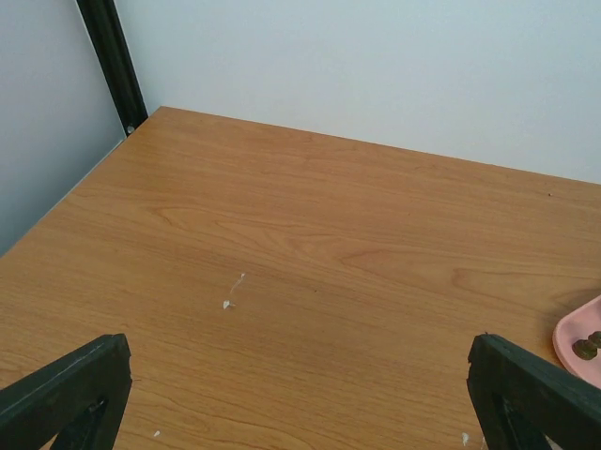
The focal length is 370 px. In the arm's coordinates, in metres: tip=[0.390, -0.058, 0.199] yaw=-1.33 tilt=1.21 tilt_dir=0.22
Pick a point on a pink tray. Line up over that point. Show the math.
Pink tray: pixel (583, 321)
Going straight down, the gripper lands: below the image
Offset right in the image ≈ 0.253 m
Offset up in the image ≈ 0.121 m
Image right, in the arm's axes = (cos(yaw), sin(yaw)) = (cos(-1.33), sin(-1.33)) = (0.238, -0.971)
Image up, in the arm's axes = (-sin(yaw), cos(yaw)) = (0.971, 0.238)
Move = offset right × image right + offset up × image up = 0.253 × (0.238, -0.971) + 0.121 × (0.971, 0.238) = (0.178, -0.217) m
Goal = tip + move = (0.390, -0.058) + (0.178, -0.217) = (0.568, -0.275) m
Distance to move = √(0.178² + (-0.217)²) = 0.281 m
Lined up before moving (within 0.02 m)? 0.281 ≥ 0.02, so no
